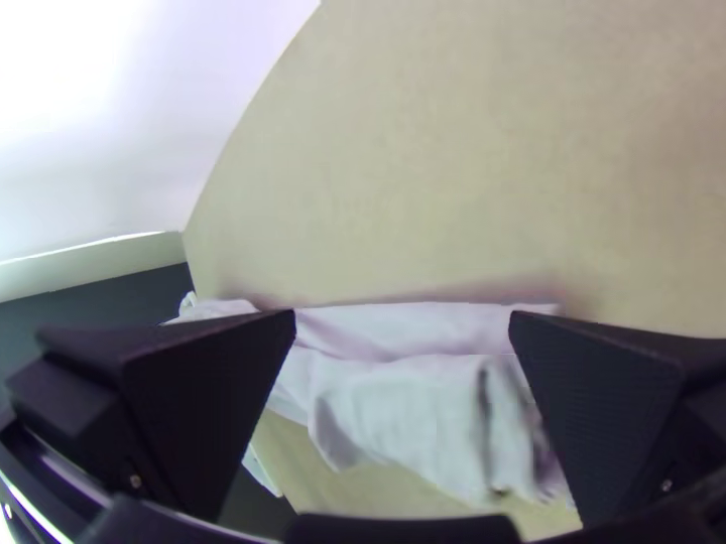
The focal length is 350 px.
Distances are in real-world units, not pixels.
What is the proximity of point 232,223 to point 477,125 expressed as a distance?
1.258ft

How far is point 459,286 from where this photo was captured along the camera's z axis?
0.209m

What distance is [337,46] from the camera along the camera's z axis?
23.8 cm

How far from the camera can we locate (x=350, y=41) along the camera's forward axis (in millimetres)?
226

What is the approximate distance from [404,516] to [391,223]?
1.135 ft

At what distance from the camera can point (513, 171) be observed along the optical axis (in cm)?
16.4

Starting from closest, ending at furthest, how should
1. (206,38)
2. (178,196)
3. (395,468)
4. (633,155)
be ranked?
(633,155) < (395,468) < (206,38) < (178,196)

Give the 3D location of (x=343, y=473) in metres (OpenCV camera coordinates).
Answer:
(-0.034, 0.275, 0.412)

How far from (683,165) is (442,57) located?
150mm

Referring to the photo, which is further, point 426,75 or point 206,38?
point 206,38

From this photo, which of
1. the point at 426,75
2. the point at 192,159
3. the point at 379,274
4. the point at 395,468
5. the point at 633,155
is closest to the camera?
the point at 633,155

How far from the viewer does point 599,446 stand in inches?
2.21

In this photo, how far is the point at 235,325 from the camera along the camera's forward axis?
0.254 ft

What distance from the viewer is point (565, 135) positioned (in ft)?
0.453

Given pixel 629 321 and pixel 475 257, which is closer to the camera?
pixel 629 321

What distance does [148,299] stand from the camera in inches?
56.82

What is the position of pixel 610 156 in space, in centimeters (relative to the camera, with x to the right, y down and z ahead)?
(11.4, -5.1, 12.4)

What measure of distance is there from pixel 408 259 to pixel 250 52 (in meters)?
0.407

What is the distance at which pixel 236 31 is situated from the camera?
0.359 m

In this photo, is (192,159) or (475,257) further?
(192,159)

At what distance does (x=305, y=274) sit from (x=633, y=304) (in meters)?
0.282

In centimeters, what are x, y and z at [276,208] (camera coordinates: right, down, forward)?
(-9.2, -6.6, 35.5)

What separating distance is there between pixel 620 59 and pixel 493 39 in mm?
73
